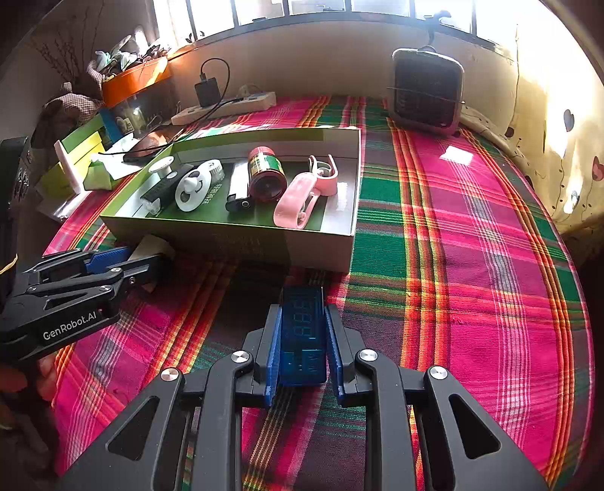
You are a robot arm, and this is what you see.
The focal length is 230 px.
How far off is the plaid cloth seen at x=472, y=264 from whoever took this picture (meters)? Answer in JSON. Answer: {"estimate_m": 0.137}
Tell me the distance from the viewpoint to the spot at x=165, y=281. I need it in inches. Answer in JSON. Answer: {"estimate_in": 6.2}
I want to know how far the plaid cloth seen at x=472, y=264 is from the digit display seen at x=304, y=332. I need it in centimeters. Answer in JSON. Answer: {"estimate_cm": 13.2}
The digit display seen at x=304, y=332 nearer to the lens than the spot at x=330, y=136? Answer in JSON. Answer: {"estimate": true}
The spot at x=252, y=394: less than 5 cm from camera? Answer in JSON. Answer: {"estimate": false}
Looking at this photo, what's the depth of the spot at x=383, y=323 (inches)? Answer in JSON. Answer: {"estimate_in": 4.8}
